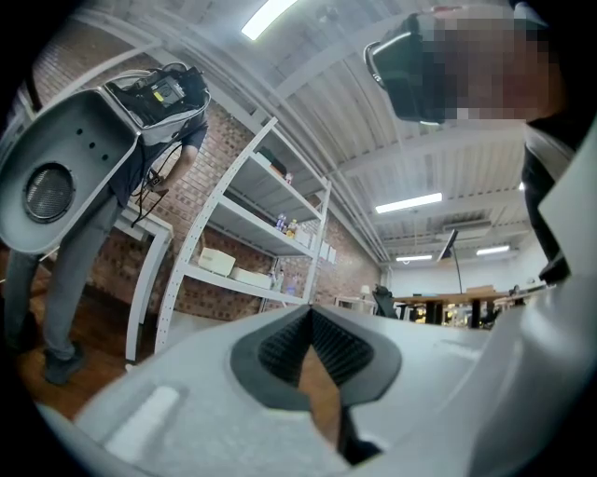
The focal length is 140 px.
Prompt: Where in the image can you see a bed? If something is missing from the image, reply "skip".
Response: skip

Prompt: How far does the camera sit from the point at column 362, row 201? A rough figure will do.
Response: The picture puts the point at column 362, row 201 at a depth of 3.0 m.

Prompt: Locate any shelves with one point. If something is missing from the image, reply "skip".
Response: column 251, row 218

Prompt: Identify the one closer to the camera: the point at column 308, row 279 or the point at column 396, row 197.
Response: Looking at the point at column 308, row 279 and the point at column 396, row 197, the camera sits closer to the point at column 308, row 279.

